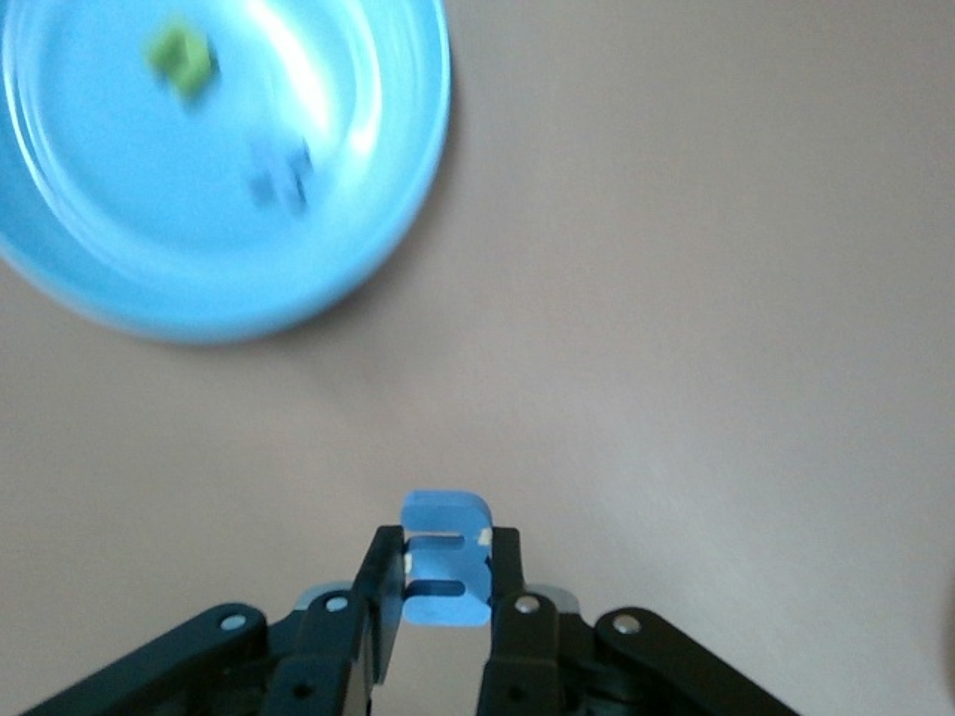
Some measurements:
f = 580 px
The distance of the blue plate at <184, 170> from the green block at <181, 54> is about four centimetres.
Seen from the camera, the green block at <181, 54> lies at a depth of twenty-three centimetres.
